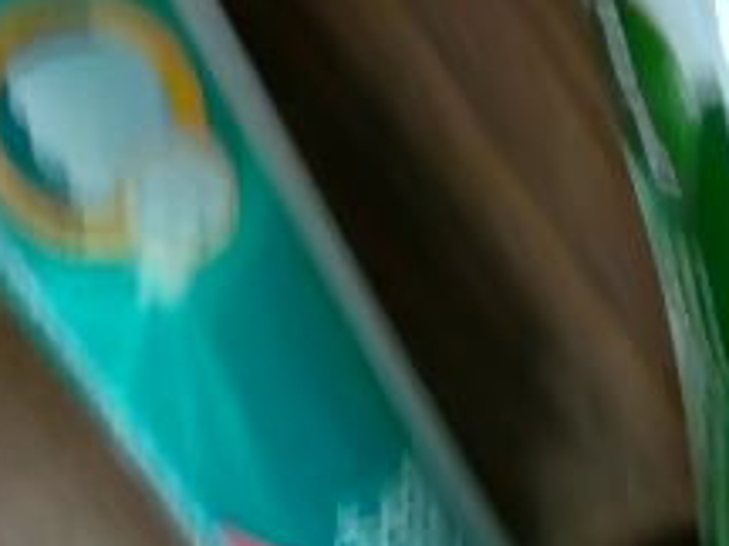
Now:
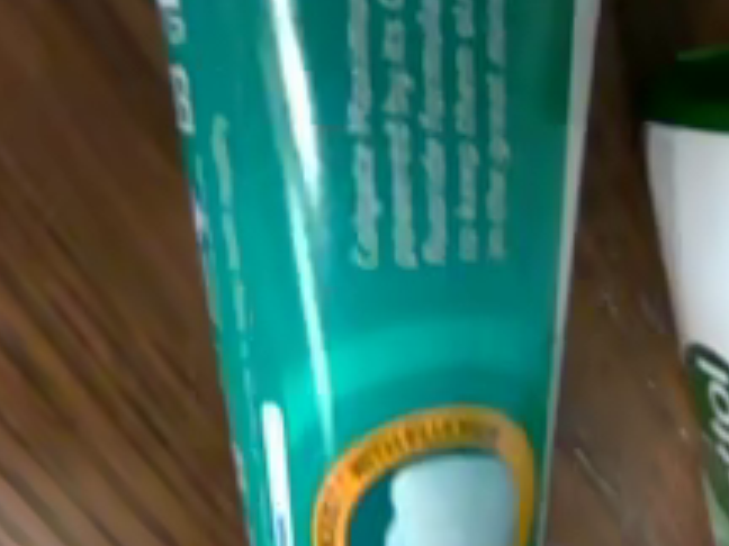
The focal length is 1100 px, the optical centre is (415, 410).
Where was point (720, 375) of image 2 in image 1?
[608, 8]
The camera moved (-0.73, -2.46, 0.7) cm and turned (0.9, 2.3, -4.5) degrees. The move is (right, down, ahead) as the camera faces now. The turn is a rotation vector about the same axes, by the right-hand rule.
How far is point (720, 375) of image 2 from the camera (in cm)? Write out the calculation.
In image 1: (608, 8)
Lens distortion: small
Without the rotation = (608, 8) rotated by (-0.9, -2.3, 4.5) degrees = (592, 45)
Shift in y = 45 - 375 = -330 px
Pixels from centre = 45 - 410 = -365 px
Depth = (focal length * move down - pixels from centre * move ahead) / shift = (1100 * (-2.46) - (-365) * 0.7) / (-330) = (-2706 - (-255.5)) / (-330) = -2450.5 / (-330) = 7.4 cm
